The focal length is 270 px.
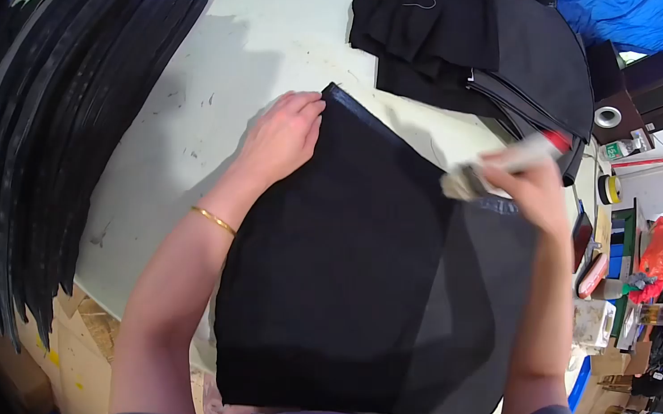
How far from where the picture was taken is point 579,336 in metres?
0.386

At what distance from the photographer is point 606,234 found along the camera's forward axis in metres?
0.514

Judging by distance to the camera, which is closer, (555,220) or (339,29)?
(555,220)

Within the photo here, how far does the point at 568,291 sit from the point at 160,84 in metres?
0.611

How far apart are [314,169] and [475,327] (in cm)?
34.5

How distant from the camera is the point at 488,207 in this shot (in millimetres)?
407

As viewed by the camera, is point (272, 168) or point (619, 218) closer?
point (272, 168)

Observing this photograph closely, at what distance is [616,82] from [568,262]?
2.273 feet

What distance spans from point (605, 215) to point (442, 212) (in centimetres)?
68.4

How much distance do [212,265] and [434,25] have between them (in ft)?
1.606

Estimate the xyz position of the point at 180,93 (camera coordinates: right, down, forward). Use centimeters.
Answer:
(-22.7, -15.7, 33.0)

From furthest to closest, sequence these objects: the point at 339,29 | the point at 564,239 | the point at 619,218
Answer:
1. the point at 619,218
2. the point at 339,29
3. the point at 564,239

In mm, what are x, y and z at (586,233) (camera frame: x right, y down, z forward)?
(664, 84, 485)

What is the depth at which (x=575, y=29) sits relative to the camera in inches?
19.57

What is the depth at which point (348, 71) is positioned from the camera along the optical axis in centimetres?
39.5

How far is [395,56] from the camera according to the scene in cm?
38.7

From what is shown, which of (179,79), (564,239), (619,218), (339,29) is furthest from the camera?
(619,218)

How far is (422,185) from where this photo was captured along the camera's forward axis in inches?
15.32

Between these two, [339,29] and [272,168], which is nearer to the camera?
[272,168]

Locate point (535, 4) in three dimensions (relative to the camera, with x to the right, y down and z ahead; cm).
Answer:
(50.7, -53.9, 41.3)

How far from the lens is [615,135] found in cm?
50.2

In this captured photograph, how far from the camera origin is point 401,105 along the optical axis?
1.352ft

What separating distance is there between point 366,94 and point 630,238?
0.913 meters
